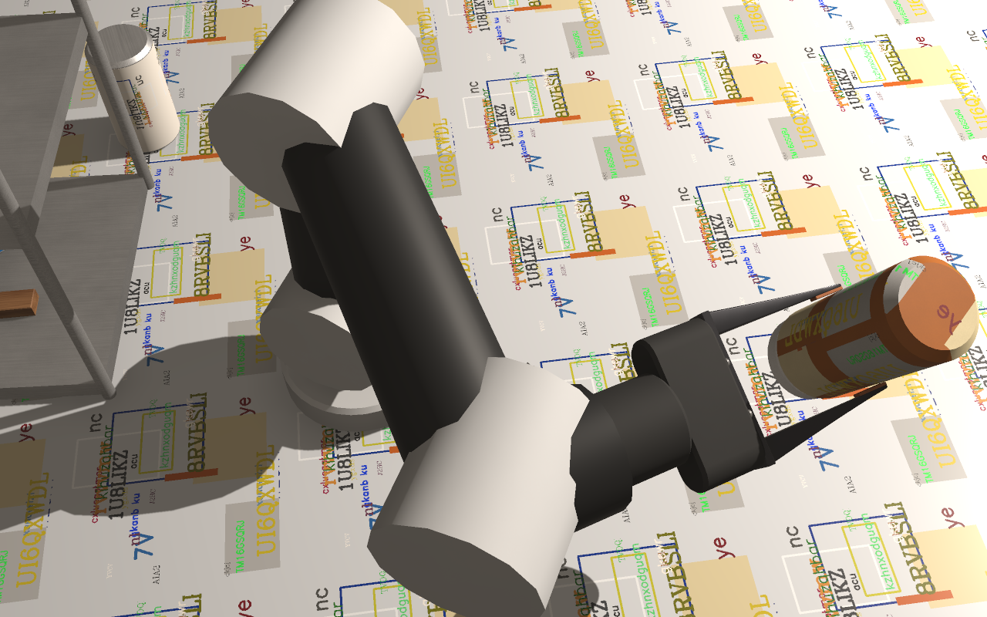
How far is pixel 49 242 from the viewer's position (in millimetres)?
1083

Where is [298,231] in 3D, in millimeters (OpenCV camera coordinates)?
(-141, -55, 809)

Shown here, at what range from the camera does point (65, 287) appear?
104.9cm

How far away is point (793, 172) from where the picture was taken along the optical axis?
3.763ft

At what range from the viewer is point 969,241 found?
3.566 ft

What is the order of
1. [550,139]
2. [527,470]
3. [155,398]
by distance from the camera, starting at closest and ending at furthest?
1. [527,470]
2. [155,398]
3. [550,139]

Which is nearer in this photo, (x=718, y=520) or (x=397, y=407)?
(x=397, y=407)

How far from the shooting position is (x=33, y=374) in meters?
0.990

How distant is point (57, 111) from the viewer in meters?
0.904

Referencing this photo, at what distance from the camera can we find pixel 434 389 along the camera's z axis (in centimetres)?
62.6

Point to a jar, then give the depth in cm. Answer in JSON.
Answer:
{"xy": [876, 330], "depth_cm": 66.8}

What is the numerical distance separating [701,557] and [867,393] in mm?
239

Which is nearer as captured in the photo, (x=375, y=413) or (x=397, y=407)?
(x=397, y=407)

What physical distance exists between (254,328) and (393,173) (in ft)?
1.308

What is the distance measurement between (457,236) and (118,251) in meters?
0.326

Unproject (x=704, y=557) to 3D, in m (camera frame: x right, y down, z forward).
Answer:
(0.168, 0.199, 0.893)

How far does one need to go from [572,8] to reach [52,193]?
0.615 meters

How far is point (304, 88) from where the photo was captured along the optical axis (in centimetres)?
68.5
